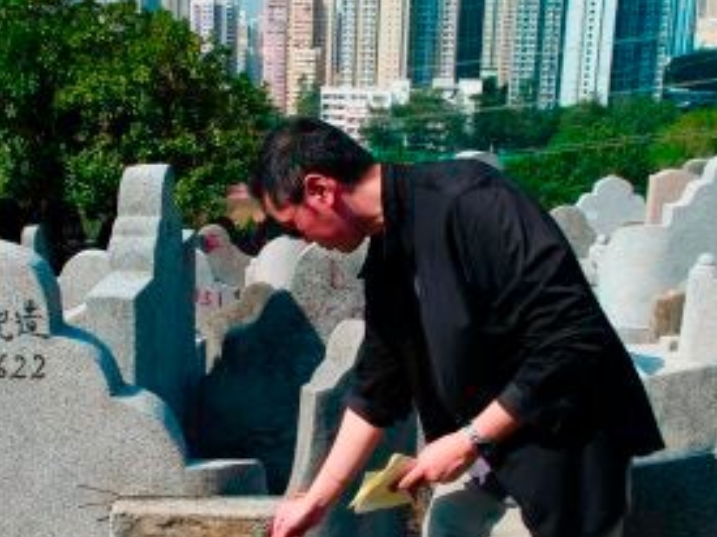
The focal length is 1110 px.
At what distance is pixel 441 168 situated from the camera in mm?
2967

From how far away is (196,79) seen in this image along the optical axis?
62.1 ft

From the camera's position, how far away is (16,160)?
55.4ft

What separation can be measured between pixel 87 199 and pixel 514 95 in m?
54.2

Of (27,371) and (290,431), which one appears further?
(290,431)

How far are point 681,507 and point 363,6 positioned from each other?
77.3m

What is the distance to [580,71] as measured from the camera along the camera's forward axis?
6913 centimetres

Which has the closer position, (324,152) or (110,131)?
(324,152)

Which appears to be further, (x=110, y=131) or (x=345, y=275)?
(x=110, y=131)

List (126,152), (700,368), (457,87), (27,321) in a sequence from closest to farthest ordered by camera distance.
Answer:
1. (27,321)
2. (700,368)
3. (126,152)
4. (457,87)

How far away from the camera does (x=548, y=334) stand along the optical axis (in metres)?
2.84

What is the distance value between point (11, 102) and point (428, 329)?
15582 mm

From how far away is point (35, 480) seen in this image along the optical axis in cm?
465

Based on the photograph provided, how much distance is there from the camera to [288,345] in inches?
309

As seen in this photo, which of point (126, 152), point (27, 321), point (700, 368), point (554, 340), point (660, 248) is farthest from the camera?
point (126, 152)

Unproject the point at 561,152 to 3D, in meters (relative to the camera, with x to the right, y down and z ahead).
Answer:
(6.94, -3.97, 39.06)

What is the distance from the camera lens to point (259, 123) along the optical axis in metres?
20.0

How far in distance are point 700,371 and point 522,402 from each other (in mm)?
4326

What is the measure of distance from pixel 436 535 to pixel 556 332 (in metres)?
0.85

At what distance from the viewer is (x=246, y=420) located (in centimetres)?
777

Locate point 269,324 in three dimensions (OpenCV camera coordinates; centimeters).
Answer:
(-63, 40, 786)

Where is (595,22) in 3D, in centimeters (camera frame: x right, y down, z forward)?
(1427, -1490, 6930)

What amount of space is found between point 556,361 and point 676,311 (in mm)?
9143
